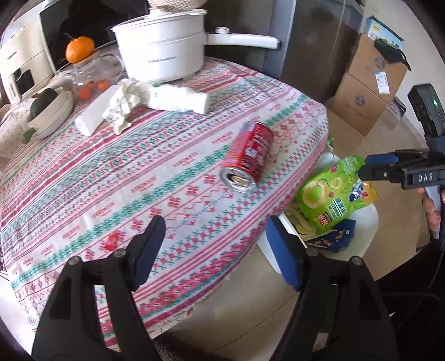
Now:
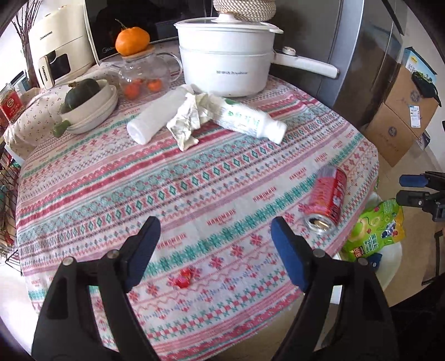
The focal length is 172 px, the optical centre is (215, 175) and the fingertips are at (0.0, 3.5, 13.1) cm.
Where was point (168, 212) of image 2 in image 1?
[102, 186]
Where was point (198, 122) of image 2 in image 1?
[128, 107]
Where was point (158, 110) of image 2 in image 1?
[101, 105]
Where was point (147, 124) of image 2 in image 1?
[91, 118]
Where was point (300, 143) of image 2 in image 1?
[229, 110]
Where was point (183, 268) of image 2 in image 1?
[111, 233]
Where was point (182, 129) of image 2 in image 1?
[115, 116]
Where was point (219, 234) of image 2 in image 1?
[140, 199]
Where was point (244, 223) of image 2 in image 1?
[163, 188]
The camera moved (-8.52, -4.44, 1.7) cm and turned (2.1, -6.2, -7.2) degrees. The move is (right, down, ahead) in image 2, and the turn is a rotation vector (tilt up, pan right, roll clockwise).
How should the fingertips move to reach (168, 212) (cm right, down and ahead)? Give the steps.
Same point in image 1: (102, 186)
Lens distortion: too large to triangulate
Depth ~ 21.8 cm
Right of the camera ~ -6.2 cm
Down from the camera ~ 5.0 cm
Offset = (right, down, depth) - fingertips = (-6.2, 5.0, 21.8) - (0.0, 3.5, 13.1) = (-6.2, 1.5, 8.7) cm
Between the fingers? no
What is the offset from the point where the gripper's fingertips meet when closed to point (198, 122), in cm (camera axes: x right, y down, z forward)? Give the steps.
Same point in image 1: (128, 107)
Lens distortion: too large to triangulate
Depth ~ 26.5 cm
Right of the camera ~ -2.7 cm
Down from the camera ~ -8.5 cm
Offset = (right, down, depth) - fingertips = (-2.7, -8.5, 26.5) - (0.0, 3.5, 13.1) = (-2.7, -12.0, 13.4) cm
Between the fingers? no
